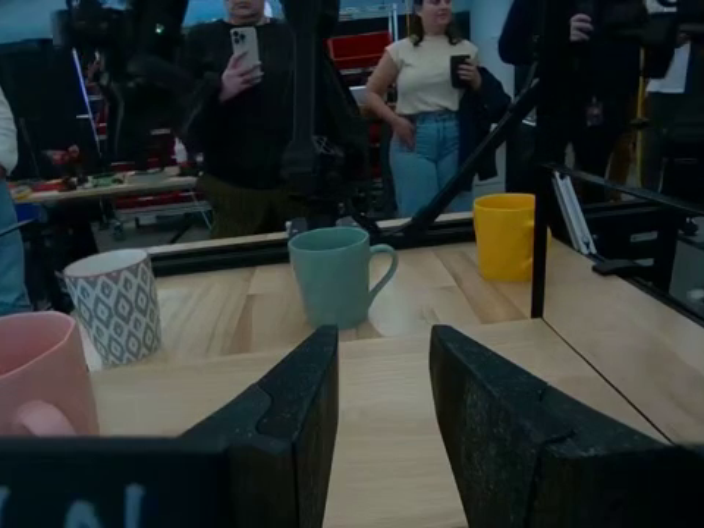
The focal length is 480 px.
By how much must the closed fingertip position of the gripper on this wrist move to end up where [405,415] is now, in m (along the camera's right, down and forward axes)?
(0.025, 0.079, 0.199)

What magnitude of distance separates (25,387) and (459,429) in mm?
221

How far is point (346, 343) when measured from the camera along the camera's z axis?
0.406 metres

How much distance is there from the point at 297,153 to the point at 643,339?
0.486 m

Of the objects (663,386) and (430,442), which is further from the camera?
(663,386)

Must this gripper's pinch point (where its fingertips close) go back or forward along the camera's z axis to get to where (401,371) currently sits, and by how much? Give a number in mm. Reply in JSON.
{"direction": "forward", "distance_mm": 248}

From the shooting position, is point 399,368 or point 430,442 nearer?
point 430,442

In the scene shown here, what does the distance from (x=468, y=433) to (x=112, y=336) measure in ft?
1.550

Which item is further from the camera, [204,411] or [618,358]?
[618,358]

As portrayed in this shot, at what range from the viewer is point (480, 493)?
7.9cm

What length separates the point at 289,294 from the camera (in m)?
0.679

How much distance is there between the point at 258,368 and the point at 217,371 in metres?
0.034

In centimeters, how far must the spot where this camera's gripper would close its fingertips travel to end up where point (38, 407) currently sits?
20.3

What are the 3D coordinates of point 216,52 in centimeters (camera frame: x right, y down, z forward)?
(-34.0, -53.1, 118.6)

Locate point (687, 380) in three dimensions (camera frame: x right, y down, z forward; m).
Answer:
(0.284, 0.099, 0.399)

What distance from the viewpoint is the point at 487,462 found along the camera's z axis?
0.246 feet

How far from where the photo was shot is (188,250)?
2.917 ft

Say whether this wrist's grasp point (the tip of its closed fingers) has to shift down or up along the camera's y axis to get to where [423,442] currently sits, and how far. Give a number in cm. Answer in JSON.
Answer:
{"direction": "down", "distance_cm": 8.7}

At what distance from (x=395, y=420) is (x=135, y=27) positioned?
1.454 feet

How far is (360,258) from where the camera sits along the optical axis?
0.520m

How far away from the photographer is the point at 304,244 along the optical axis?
1.816 feet

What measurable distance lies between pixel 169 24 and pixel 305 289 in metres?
0.307

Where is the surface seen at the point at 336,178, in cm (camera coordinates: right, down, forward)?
(-2.4, -13.0, 72.2)

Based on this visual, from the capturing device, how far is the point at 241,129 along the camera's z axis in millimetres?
1194

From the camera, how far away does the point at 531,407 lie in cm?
6.8

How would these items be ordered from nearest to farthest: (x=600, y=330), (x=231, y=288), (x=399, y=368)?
(x=399, y=368) < (x=600, y=330) < (x=231, y=288)

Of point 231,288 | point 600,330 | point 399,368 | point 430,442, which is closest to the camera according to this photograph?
point 430,442
